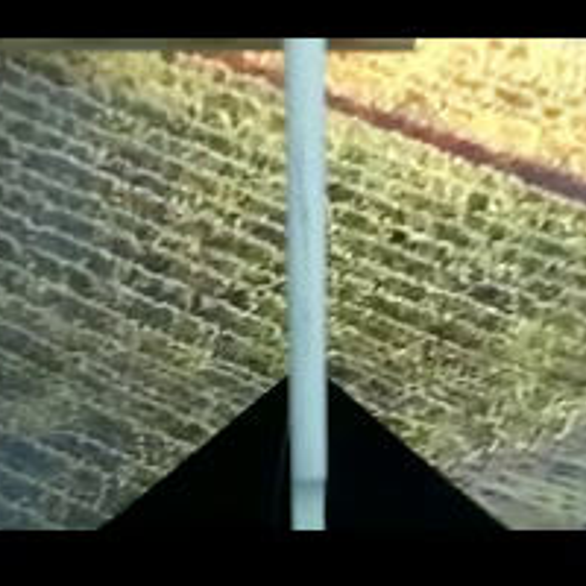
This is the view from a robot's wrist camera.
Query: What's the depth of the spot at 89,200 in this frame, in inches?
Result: I'd say 9.6 inches.
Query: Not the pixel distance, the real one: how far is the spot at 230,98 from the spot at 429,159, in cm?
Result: I get 6.8 centimeters.
